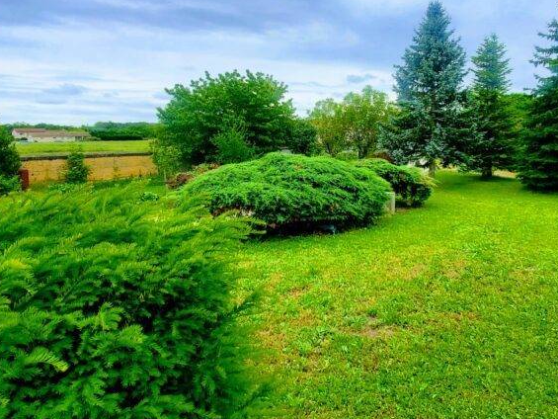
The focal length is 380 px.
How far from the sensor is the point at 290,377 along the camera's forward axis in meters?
3.36

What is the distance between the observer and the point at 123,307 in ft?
5.32

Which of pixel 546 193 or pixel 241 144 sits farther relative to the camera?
pixel 241 144

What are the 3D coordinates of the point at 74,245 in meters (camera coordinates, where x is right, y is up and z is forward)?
(-0.78, -0.12, 1.74)

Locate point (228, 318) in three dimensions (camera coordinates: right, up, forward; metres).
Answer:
(-0.20, -0.47, 1.88)

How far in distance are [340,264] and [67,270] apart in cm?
467

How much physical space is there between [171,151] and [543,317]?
17034mm

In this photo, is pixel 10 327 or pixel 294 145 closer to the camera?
pixel 10 327

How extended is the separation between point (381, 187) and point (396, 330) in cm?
446

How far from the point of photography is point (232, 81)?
16882 millimetres

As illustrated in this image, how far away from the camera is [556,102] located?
1132 centimetres

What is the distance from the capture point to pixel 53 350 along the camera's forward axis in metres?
1.44

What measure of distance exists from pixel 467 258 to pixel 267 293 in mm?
3124

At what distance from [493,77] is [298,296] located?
1723cm

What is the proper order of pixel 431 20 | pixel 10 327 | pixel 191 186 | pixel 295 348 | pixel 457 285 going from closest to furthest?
pixel 10 327 → pixel 295 348 → pixel 457 285 → pixel 191 186 → pixel 431 20

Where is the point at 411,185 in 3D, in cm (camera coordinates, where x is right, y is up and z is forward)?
(372, 70, 999)

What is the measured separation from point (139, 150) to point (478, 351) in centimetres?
2351

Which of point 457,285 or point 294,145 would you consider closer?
point 457,285

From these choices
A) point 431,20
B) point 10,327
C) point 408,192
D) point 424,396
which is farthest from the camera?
point 431,20

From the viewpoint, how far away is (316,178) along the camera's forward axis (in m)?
7.49

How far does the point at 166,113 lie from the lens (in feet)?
57.7

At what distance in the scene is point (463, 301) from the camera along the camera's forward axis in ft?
14.2

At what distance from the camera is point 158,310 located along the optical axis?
171cm
